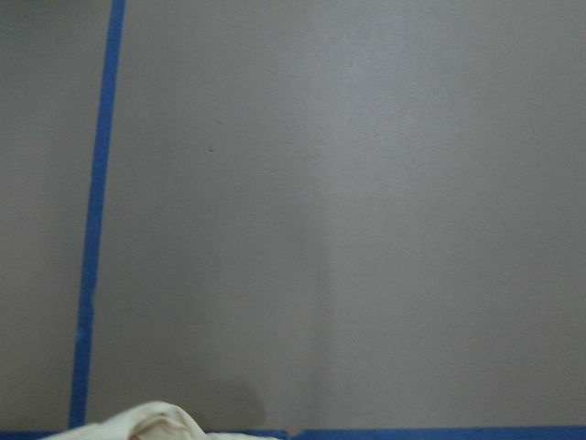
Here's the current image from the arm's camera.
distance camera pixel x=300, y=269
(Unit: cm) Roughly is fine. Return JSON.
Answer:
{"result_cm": 28}
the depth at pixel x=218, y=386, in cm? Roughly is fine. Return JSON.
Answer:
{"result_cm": 27}
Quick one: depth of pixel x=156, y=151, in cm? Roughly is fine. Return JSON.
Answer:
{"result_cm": 29}
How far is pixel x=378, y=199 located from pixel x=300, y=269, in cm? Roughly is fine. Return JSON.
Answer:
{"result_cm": 7}
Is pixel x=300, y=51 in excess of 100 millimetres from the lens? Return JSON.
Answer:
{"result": true}
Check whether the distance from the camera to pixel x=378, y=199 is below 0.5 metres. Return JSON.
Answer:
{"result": true}
